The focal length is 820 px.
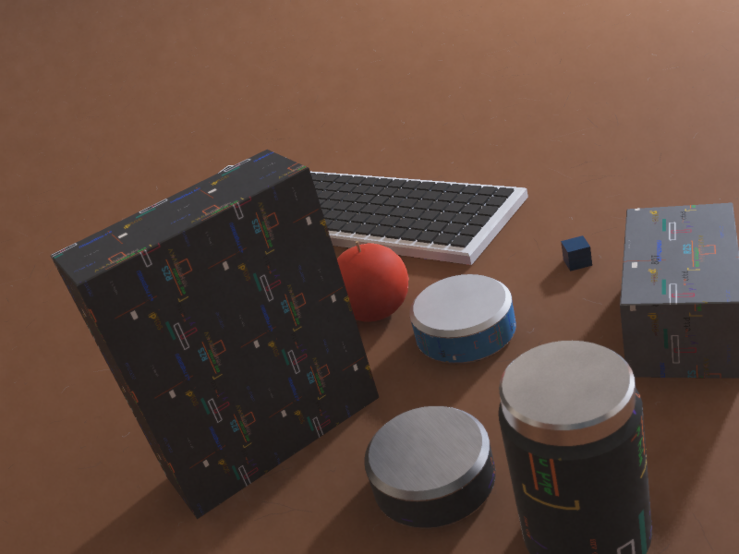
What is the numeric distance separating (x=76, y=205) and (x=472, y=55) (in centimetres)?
63.3

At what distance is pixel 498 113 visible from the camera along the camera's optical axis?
1.06 m

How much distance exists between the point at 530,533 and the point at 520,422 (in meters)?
0.09

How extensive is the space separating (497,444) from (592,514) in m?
0.15

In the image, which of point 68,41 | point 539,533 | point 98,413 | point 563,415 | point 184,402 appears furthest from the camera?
point 68,41

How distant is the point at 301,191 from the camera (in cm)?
54.3

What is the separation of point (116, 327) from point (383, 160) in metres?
0.58

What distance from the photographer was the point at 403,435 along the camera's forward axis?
0.56 meters

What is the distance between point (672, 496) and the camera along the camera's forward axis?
0.51 metres

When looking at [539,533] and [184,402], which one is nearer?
[539,533]

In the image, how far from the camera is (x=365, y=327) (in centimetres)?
73.3

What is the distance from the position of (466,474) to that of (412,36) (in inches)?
41.75

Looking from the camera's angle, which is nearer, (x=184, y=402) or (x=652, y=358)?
(x=184, y=402)

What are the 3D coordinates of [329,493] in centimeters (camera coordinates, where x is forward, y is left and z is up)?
(57.6, 2.8, -15.3)

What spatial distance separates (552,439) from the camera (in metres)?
0.41

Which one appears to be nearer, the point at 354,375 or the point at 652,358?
the point at 652,358

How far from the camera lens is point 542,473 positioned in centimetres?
42.6

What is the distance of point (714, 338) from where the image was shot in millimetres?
561

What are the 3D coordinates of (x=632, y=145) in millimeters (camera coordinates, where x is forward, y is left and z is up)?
(900, -290, 145)

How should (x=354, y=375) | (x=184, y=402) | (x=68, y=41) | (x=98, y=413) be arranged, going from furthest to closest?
(x=68, y=41), (x=98, y=413), (x=354, y=375), (x=184, y=402)

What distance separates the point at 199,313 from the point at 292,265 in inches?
2.83

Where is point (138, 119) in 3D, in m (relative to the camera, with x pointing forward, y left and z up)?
(1.401, 0.397, 0.270)

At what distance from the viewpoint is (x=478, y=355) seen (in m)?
0.65
